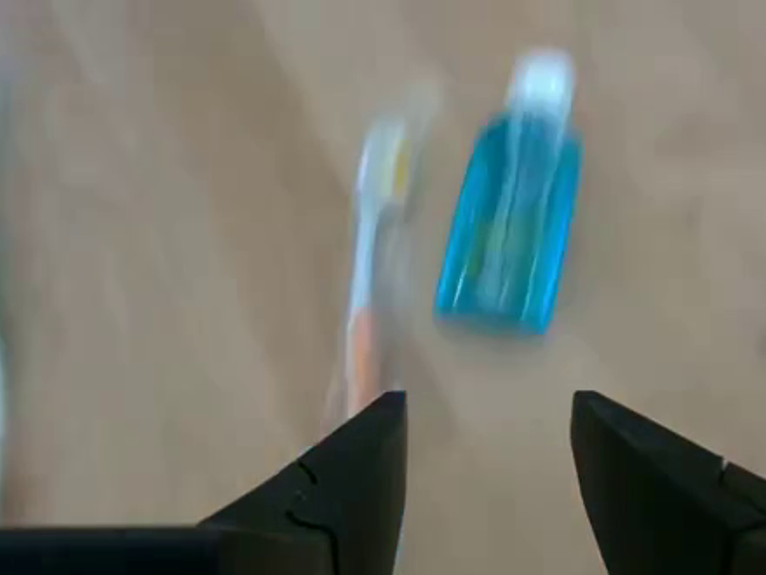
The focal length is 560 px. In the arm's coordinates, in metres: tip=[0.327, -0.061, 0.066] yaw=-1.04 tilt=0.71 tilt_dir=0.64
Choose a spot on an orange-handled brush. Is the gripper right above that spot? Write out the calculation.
Orange-handled brush: pixel (368, 262)
Where the gripper would land: (488, 451)
Gap right in the image: about -0.038 m
Gap up in the image: about 0.060 m
Image right, in the arm's axes = (cos(yaw), sin(yaw)) = (cos(-1.04), sin(-1.04)) = (0.506, -0.862)
Image up, in the arm's axes = (-sin(yaw), cos(yaw)) = (0.862, 0.506)
Move = gap right * image right + gap up * image up = -0.038 * (0.506, -0.862) + 0.060 * (0.862, 0.506) = (0.032, 0.063) m
New position = tip + move = (0.327, -0.061) + (0.032, 0.063) = (0.359, 0.002) m
Distance to move = sqrt(0.032^2 + 0.063^2) = 0.071 m
Lined up (within 0.02 m)? 0.071 >= 0.02, so no
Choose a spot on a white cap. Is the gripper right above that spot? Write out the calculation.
White cap: pixel (542, 84)
Where the gripper would land: (488, 451)
Gap right in the image: about 0.020 m
Gap up in the image: about 0.113 m
Image right, in the arm's axes = (cos(yaw), sin(yaw)) = (cos(-1.04), sin(-1.04)) = (0.506, -0.862)
Image up, in the arm's axes = (-sin(yaw), cos(yaw)) = (0.862, 0.506)
Move = gap right * image right + gap up * image up = 0.020 * (0.506, -0.862) + 0.113 * (0.862, 0.506) = (0.108, 0.040) m
New position = tip + move = (0.327, -0.061) + (0.108, 0.040) = (0.435, -0.021) m
Distance to move = sqrt(0.108^2 + 0.040^2) = 0.115 m
Lined up (within 0.02 m)? 0.115 >= 0.02, so no
